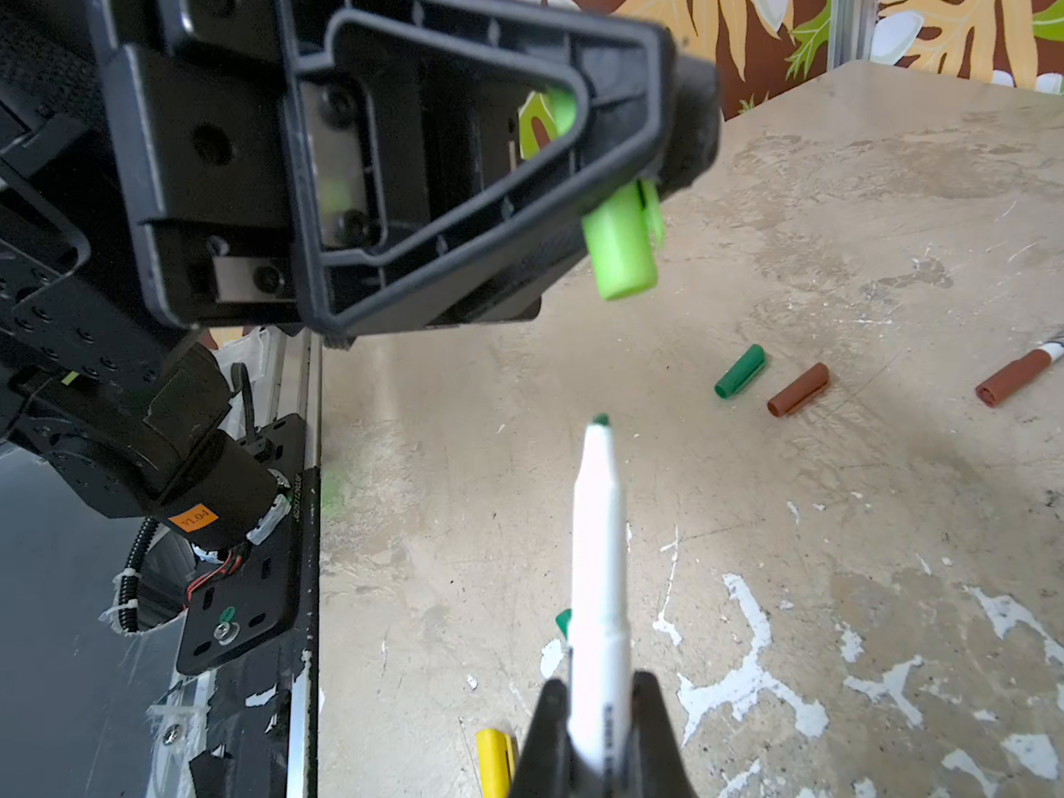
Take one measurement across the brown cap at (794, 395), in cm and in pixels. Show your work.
True size: about 4.4 cm
Opposite edges: (771, 413), (828, 370)
Size in pixels = sqrt((828 - 771)^2 + (413 - 370)^2) = 71 px
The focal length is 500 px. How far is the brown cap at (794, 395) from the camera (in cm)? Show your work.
Depth = focal length * true size / size in pixels = 500 * 4.4 / 71 = 31.0 cm
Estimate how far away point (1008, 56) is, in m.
0.499
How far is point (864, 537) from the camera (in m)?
0.243
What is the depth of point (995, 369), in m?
0.281
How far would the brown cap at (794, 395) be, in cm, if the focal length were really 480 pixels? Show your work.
Depth = focal length * true size / size in pixels = 480 * 4.4 / 71 = 29.7 cm
